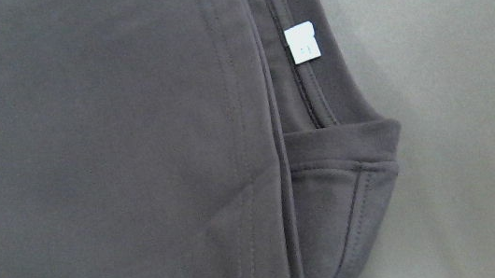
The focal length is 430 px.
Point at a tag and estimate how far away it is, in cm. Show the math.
Location: (302, 42)
Edges: (296, 25), (309, 60)
Span in pixels = √((309 - 296)² + (60 - 25)²) = 37 px
True span ≈ 1.8 cm
Distance = focal length · true span / span in pixels = 430 · 1.8 / 37 = 20.9 cm
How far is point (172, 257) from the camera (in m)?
0.20
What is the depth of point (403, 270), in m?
0.20
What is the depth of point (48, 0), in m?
0.23
